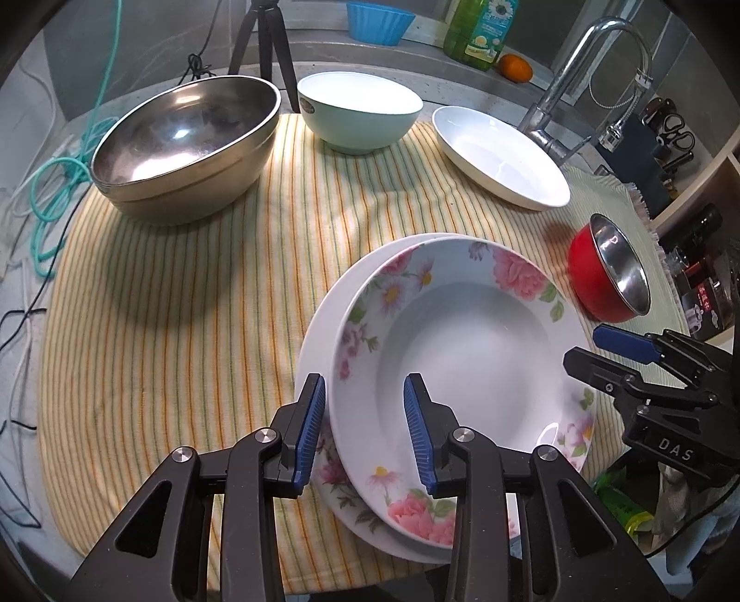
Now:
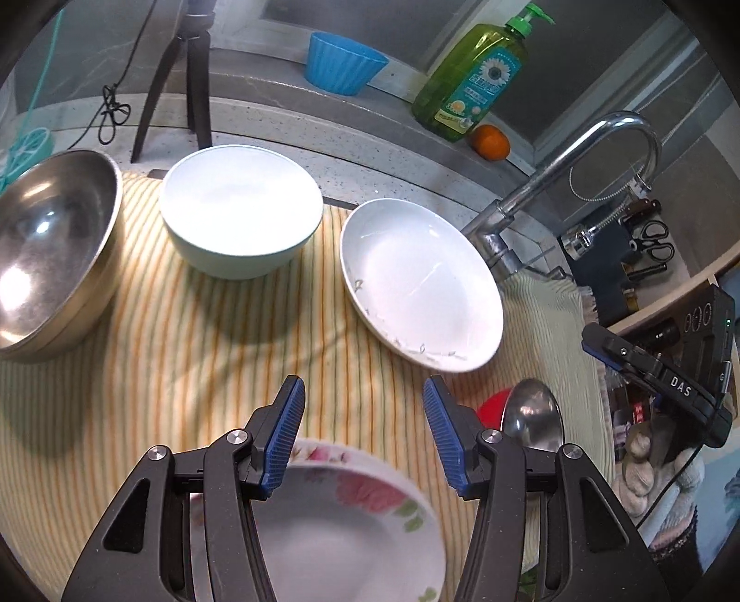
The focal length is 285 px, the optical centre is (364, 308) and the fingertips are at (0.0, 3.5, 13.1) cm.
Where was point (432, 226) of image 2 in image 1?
[492, 124]
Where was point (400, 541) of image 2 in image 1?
[549, 331]
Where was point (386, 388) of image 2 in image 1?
[498, 223]
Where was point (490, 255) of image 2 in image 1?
[542, 145]
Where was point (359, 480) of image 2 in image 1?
[508, 258]
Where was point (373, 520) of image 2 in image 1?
[524, 307]
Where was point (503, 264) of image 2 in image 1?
[554, 151]
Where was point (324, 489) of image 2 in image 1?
[484, 269]
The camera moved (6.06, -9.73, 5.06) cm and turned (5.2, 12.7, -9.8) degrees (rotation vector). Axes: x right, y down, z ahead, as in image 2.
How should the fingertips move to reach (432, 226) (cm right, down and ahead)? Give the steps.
Match in image 1: (492, 124)
Lens distortion: too large to triangulate
Depth ~ 29.3 cm
Right of the camera ~ 7.3 cm
Down from the camera ~ -8.8 cm
From the fingertips = (right, down, depth) - fingertips = (7.3, -8.8, 29.3) - (0.0, 3.5, 13.1) = (7.3, -12.3, 16.2) cm
Would closing now pinch that exact spot? no
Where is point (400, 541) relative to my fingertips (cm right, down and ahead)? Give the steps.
Match in image 1: (549, 331)
Lens distortion: too large to triangulate
Depth ~ 14.0 cm
Right of the camera ~ 2.4 cm
Down from the camera ~ 15.4 cm
From the fingertips = (right, down, depth) - fingertips = (2.4, 15.4, 14.0) - (0.0, 3.5, 13.1) = (2.4, 11.9, 0.9) cm
Would closing now pinch that exact spot? no
